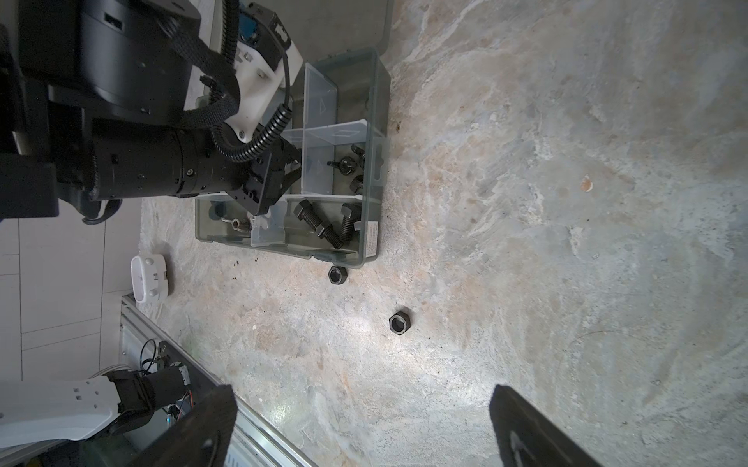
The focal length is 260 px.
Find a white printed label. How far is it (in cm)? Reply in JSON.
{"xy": [372, 226], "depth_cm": 28.1}
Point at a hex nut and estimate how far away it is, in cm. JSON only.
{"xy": [401, 318], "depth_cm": 29.1}
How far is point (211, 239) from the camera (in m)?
0.399
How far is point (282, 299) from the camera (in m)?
0.389
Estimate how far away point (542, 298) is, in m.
0.229
